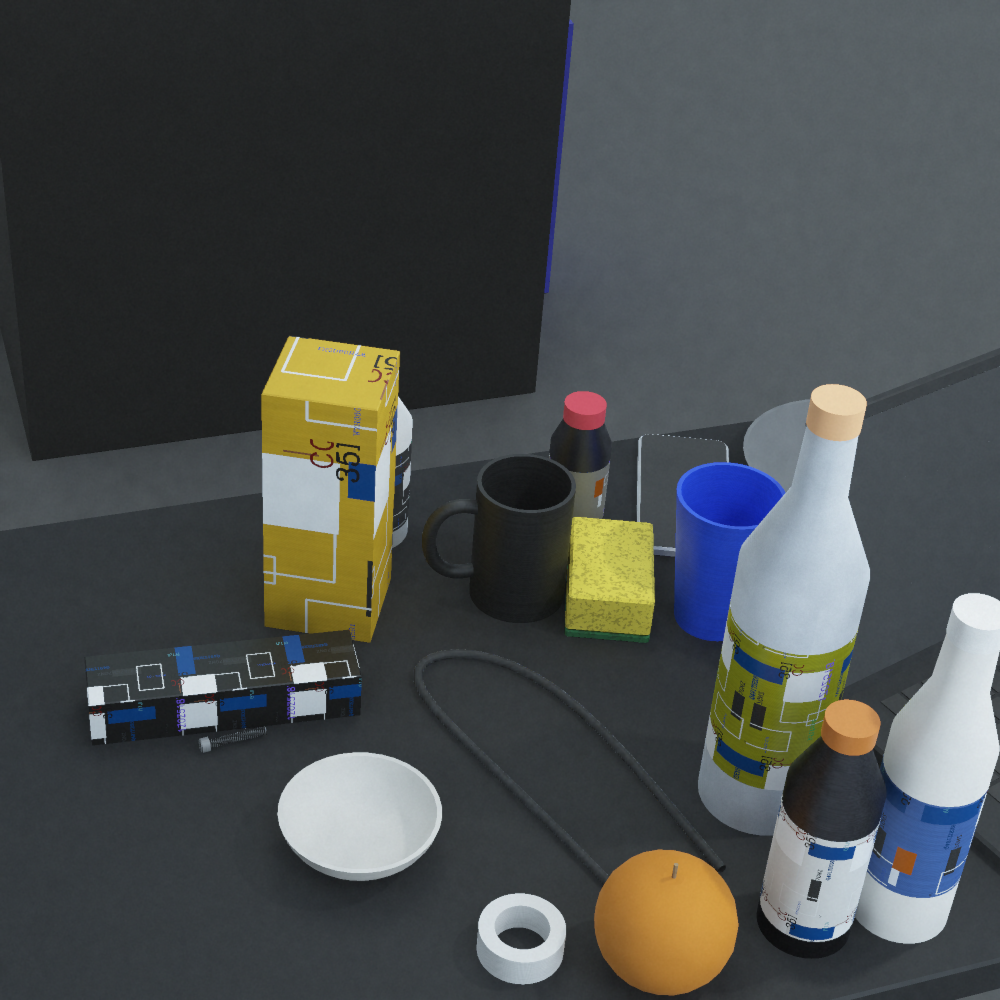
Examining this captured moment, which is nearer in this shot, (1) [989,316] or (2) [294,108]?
(2) [294,108]

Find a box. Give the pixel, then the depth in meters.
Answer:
(222, 686), 1.197 meters

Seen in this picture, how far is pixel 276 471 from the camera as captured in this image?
47.90 inches

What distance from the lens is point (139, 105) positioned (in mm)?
2684

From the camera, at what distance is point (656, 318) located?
3455 millimetres

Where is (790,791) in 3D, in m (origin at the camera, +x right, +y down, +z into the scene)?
(0.161, 0.161, 1.044)

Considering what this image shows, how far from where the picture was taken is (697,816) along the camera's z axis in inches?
46.57

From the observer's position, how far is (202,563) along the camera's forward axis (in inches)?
53.10

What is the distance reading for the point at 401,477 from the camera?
1.34 meters

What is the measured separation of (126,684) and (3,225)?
1.78 metres

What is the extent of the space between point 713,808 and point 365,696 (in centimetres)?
24.1

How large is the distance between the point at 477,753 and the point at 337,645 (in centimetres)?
11.7

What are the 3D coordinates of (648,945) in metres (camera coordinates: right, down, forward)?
(0.081, 0.242, 1.027)

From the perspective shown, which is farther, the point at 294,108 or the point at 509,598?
the point at 294,108

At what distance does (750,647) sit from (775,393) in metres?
2.23

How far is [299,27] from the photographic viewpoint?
269.3 cm

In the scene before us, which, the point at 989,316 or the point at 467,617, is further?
the point at 989,316

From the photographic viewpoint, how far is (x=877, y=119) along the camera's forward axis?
165.13 inches
